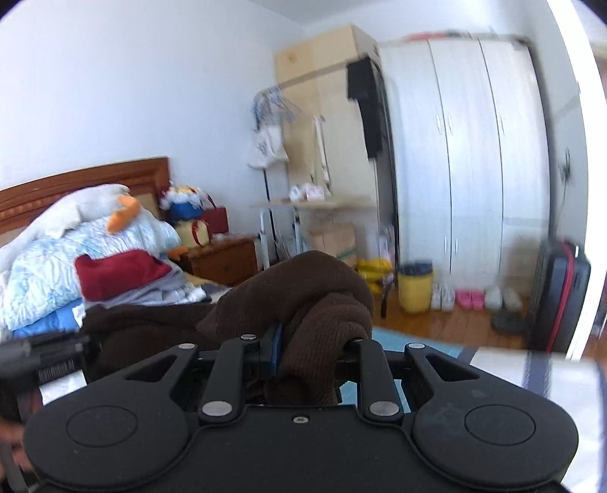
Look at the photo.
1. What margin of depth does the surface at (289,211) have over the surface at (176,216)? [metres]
About 0.88 m
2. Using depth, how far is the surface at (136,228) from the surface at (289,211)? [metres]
About 1.55 m
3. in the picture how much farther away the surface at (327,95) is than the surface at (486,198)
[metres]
About 0.44 m
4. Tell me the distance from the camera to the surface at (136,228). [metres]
About 0.87 m
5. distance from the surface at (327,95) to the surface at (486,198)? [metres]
About 1.37 m
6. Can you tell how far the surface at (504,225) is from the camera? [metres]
About 1.44 m
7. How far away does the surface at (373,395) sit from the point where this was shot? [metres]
About 0.06 m
